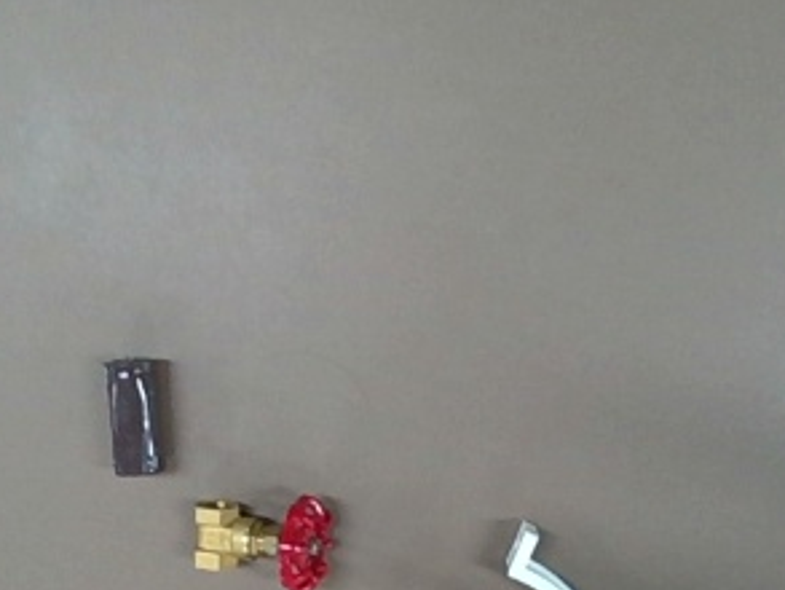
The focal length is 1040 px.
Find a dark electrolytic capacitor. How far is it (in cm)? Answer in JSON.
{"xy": [135, 376], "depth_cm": 54.6}
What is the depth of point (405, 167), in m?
0.543
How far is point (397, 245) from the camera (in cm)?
54.9
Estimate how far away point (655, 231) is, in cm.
53.3
